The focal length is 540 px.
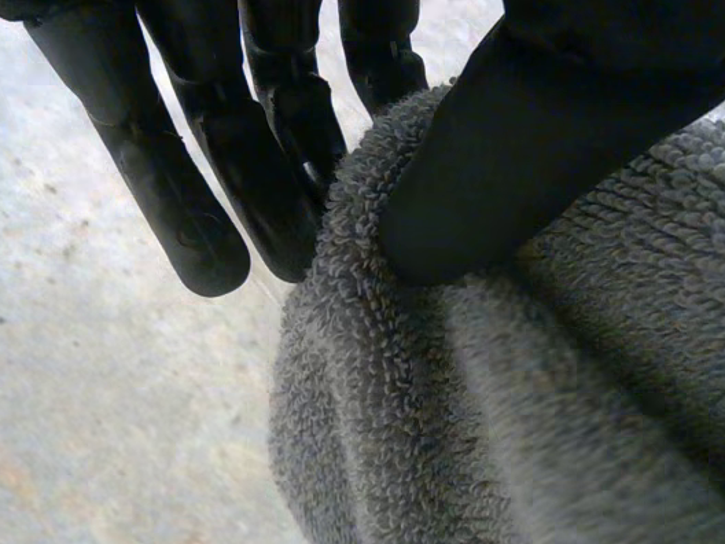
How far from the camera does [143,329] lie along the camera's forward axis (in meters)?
0.626

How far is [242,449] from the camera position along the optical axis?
0.603m

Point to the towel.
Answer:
[536, 434]

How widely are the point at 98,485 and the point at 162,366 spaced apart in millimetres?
141

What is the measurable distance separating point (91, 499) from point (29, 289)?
249mm

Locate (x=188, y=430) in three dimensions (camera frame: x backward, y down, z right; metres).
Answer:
(-0.599, 0.179, -0.196)

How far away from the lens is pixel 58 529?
0.545 m

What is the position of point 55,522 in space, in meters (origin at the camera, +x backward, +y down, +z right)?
(-0.547, 0.261, -0.320)

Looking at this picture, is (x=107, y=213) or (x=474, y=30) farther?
(x=474, y=30)

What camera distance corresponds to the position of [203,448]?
597 millimetres

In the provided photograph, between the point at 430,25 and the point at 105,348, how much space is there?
0.660 metres

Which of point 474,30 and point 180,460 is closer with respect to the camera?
point 180,460

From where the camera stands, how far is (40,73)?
0.705 metres

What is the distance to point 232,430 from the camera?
60.8 centimetres

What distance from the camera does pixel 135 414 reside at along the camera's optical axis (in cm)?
59.4

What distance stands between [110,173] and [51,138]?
8.8 centimetres

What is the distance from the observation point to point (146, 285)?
0.644 metres
